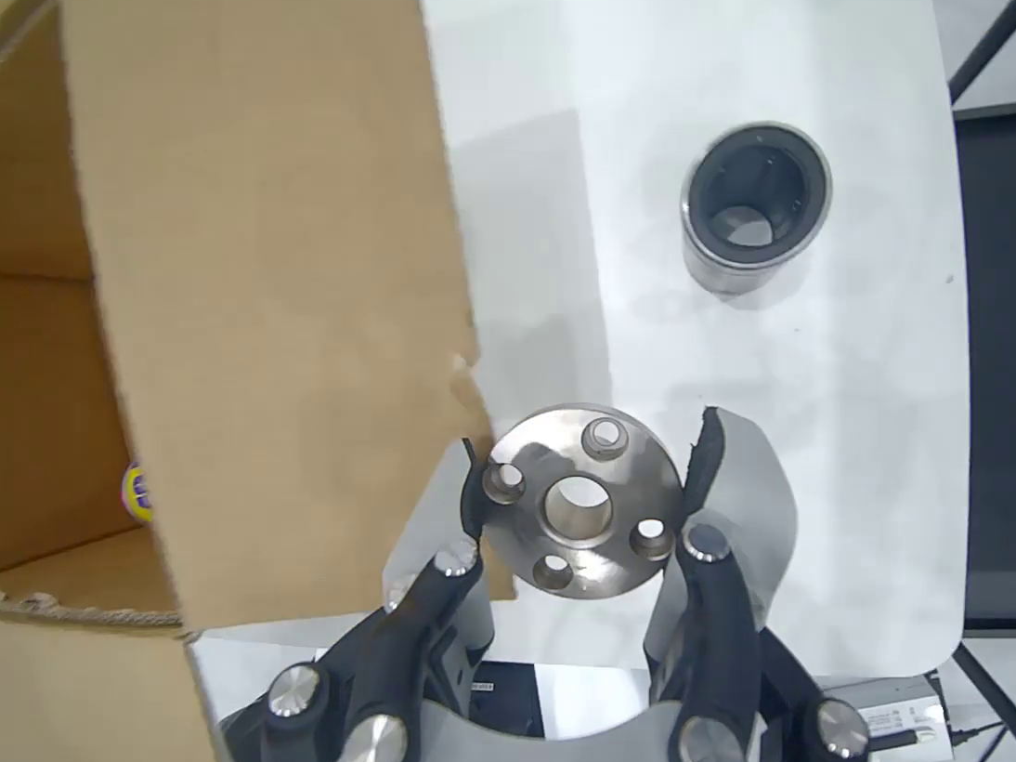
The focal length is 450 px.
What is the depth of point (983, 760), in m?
0.716
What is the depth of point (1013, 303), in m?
0.622
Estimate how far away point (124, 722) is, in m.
0.161
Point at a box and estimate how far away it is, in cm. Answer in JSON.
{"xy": [226, 289], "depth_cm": 12.1}
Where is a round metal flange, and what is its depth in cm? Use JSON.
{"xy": [576, 460], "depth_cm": 11.5}
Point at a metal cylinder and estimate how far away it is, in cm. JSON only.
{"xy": [758, 190], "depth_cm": 18.2}
